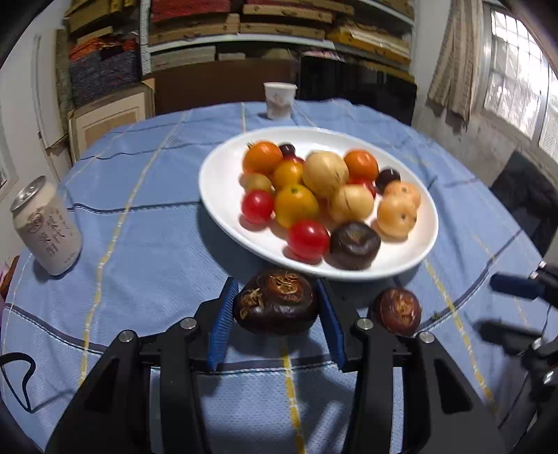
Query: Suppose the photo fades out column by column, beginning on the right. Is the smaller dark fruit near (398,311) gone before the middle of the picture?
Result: yes
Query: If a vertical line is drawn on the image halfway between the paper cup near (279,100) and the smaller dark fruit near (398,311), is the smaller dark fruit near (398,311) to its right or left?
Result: right
